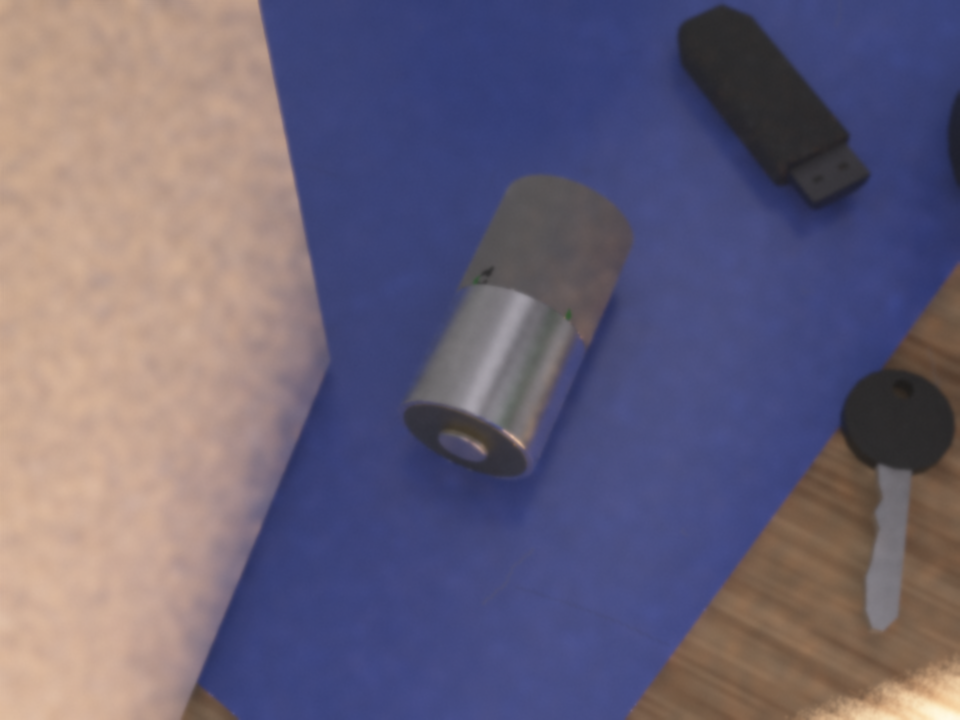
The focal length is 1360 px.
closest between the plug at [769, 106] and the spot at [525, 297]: the spot at [525, 297]
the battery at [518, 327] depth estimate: 23 cm
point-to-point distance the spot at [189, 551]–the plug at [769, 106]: 15 cm
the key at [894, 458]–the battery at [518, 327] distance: 7 cm
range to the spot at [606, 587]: 24 cm
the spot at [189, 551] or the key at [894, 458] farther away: the key at [894, 458]
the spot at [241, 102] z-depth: 17 cm
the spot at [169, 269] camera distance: 16 cm
